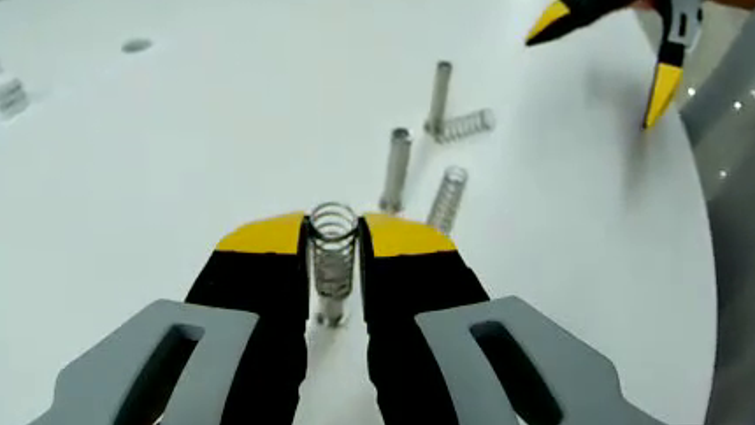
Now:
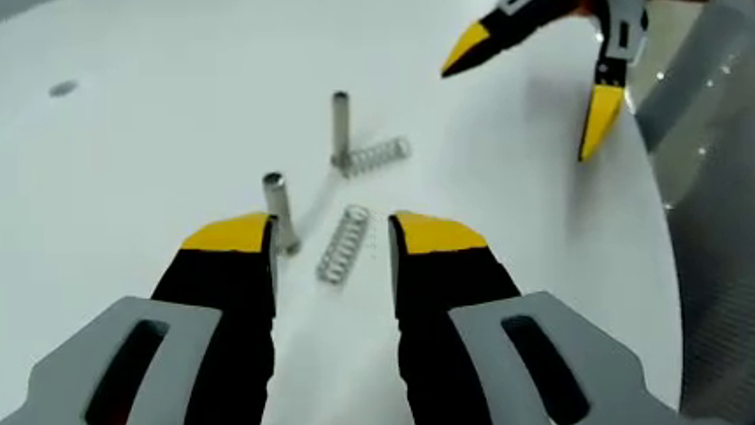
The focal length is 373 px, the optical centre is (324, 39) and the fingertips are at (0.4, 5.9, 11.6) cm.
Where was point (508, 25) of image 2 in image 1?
[584, 6]
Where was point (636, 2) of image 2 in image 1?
out of view
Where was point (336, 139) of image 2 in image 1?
[433, 106]
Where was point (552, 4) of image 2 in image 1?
out of view
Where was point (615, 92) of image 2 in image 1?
[675, 71]
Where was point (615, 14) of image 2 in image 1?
[676, 6]
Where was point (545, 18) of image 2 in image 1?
[614, 12]
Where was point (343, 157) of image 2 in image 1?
[437, 123]
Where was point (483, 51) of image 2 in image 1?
[562, 27]
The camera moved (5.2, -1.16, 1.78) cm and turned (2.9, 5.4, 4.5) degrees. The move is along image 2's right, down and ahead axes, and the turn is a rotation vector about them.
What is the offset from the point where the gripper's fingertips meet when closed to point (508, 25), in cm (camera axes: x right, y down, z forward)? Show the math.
In image 1: (584, 6)
Lens distortion: too large to triangulate
Estimated depth: about 25.6 cm
Right of the camera: about 13.8 cm
Down from the camera: about -1.1 cm
Offset = (right, down, depth) - fingertips = (13.8, -1.1, 25.6) - (0.4, 5.9, 11.6) = (13.4, -7.0, 14.0) cm
Between the fingers? no
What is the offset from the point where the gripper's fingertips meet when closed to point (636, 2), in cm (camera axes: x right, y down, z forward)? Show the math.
In image 1: out of view, so can't triangulate
Estimated depth: about 19.8 cm
Right of the camera: about 22.5 cm
Down from the camera: about -2.7 cm
Offset = (right, down, depth) - fingertips = (22.5, -2.7, 19.8) - (0.4, 5.9, 11.6) = (22.1, -8.6, 8.2) cm
Between the fingers? no
